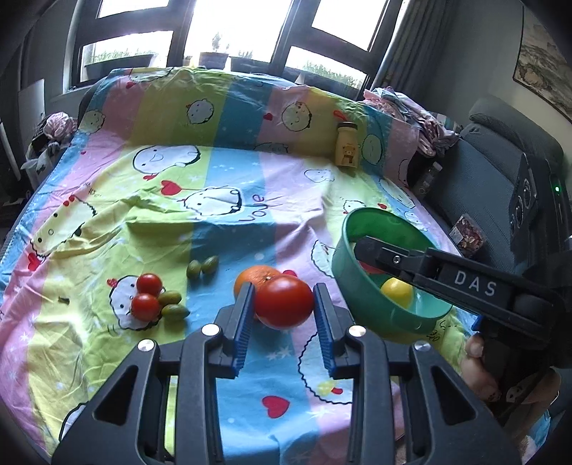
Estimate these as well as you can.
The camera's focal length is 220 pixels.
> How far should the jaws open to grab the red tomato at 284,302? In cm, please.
3.3 cm
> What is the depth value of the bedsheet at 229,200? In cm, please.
36.2 cm
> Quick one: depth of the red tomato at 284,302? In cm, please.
11.2 cm
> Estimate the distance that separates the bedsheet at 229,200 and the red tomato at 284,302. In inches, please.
11.2 in
